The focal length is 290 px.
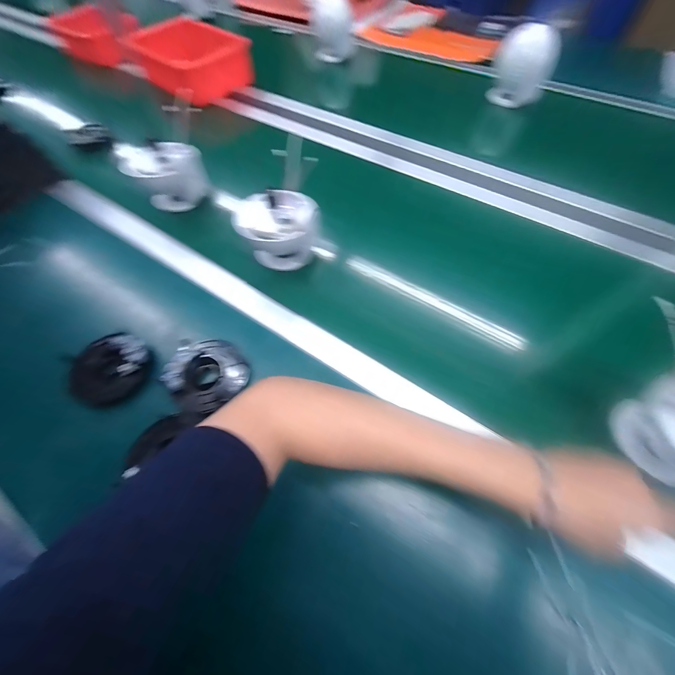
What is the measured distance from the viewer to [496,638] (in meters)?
0.300

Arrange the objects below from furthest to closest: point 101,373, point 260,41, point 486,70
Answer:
1. point 260,41
2. point 486,70
3. point 101,373

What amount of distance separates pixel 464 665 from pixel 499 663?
36mm

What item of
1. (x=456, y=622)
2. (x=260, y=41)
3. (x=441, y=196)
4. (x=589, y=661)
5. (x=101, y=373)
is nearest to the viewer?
(x=589, y=661)

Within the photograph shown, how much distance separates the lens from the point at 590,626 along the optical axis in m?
0.272

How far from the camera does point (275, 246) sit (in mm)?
478

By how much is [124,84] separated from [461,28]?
1.108m

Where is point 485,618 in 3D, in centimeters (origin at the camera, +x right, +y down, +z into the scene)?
(16.3, 31.0, 31.5)

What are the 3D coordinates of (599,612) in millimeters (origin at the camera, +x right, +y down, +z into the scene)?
(253, 265, 276)

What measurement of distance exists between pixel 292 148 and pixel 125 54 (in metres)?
0.852

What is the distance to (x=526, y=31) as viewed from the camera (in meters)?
0.628

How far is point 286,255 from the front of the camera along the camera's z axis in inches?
18.90

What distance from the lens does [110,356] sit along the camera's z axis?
1.289 ft

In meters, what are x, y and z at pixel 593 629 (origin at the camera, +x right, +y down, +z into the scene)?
(0.243, 0.277, 0.271)

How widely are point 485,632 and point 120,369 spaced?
52.5cm

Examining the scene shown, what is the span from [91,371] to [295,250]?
33.4cm

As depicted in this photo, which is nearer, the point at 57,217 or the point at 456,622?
the point at 456,622

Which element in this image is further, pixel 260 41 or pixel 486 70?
pixel 260 41

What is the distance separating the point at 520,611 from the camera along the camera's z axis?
29.8cm

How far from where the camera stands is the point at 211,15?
1.045 m

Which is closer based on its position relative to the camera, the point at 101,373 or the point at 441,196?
the point at 101,373

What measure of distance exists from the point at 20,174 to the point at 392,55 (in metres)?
1.013

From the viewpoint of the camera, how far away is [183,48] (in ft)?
2.388
